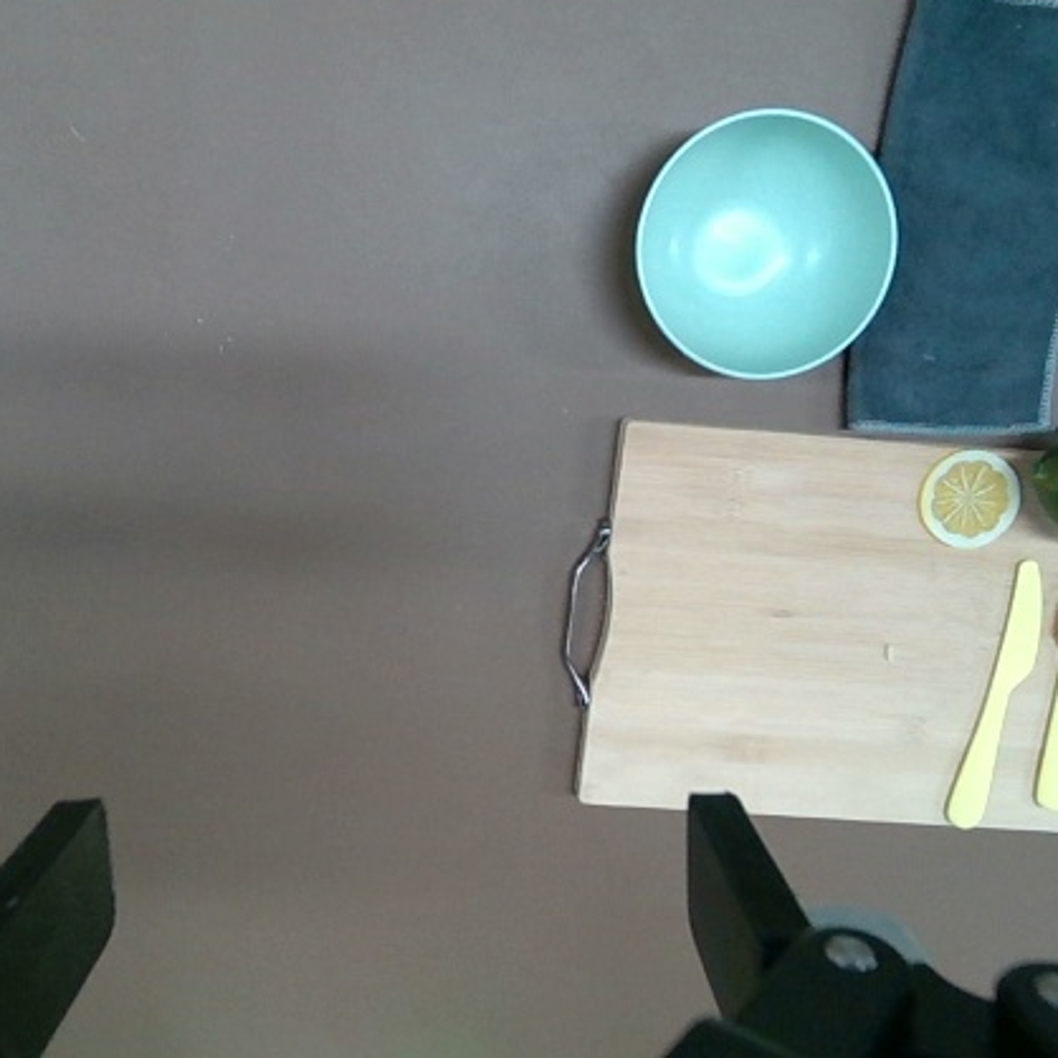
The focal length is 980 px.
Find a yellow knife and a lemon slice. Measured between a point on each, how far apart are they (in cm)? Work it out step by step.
Yellow knife: at (1021, 641), depth ≈ 58.0 cm
Lemon slice: at (970, 489), depth ≈ 55.9 cm
Offset in the image plane ≈ 10.1 cm
Depth offset = 58.0 - 55.9 = 2.1 cm
Distance = √(offset in the image plane² + depth offset²) = √(10.1² + 2.1²) = 10.3 cm
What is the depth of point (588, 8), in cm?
51.4
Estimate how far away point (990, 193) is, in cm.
53.6
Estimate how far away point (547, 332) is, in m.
0.547
